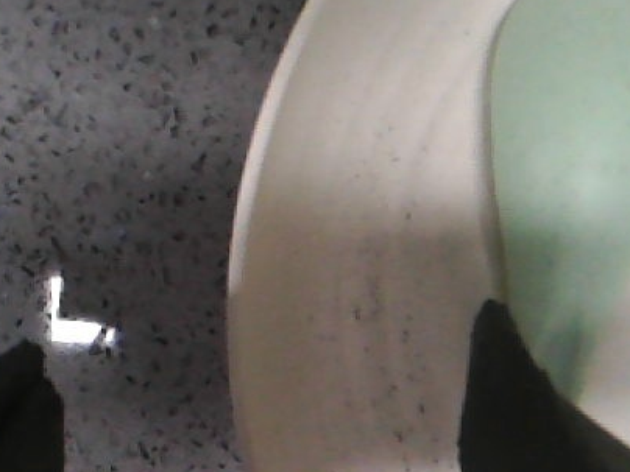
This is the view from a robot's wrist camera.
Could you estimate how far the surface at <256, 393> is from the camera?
5.8 inches
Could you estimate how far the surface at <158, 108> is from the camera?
6.0 inches
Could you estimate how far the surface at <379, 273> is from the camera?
6.2 inches
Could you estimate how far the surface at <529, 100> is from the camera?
5.8 inches
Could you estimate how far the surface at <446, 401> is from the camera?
6.3 inches
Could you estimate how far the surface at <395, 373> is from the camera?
6.3 inches
